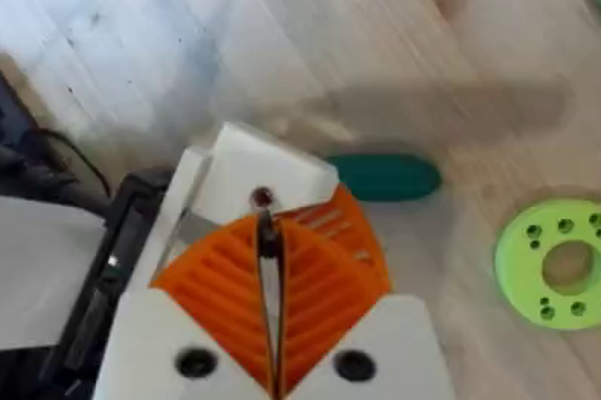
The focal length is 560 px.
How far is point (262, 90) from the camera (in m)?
0.395
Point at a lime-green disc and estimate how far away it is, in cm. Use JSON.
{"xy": [577, 306], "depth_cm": 37.6}
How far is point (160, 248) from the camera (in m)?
0.223
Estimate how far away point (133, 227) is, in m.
0.223
